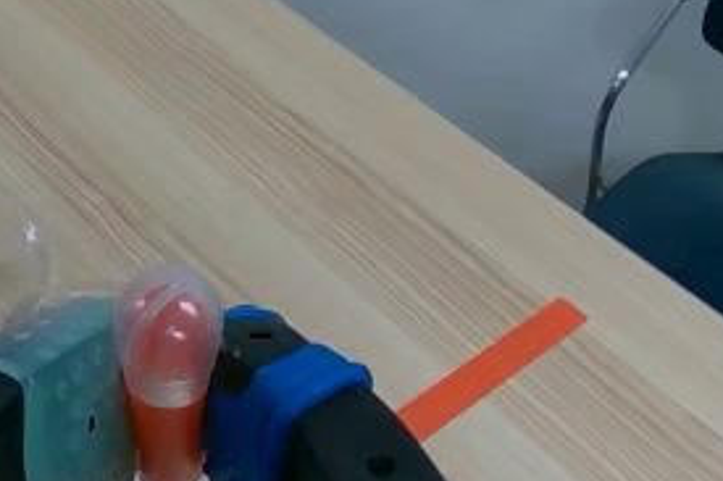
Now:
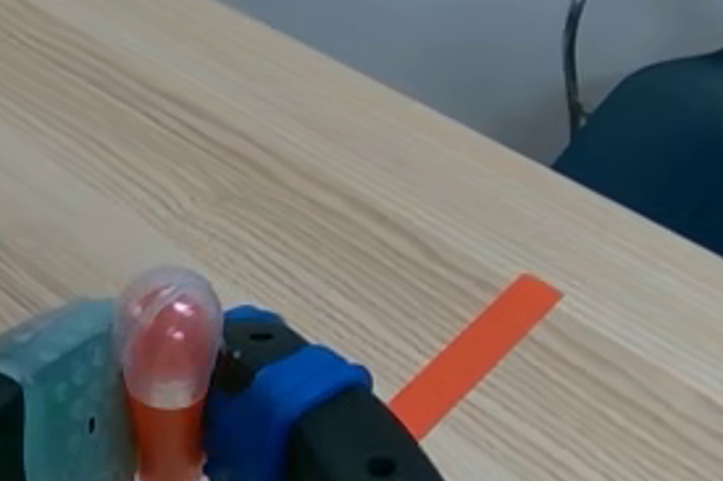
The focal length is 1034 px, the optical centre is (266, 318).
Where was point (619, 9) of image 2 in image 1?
[649, 100]
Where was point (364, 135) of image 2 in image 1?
[443, 169]
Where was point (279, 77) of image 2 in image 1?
[379, 111]
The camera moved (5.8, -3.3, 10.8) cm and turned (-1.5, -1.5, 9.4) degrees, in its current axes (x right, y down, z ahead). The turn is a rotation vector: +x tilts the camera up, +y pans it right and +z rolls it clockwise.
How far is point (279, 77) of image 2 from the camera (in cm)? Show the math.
Same point in image 1: (379, 111)
Lens distortion: small
With the camera's turn undone = (379, 111) rotated by (1.5, 1.5, -9.4) degrees = (369, 64)
Shift in x = 369 - 279 = 90 px
Pixels from centre = 369 - 266 = 103 px
Depth = (focal length * move right - pixels from centre * move ahead) / shift = (1034 * 5.8 - 103 * 10.8) / 90 = (5997.2 - 1112.4) / 90 = 4884.8 / 90 = 54.3 cm
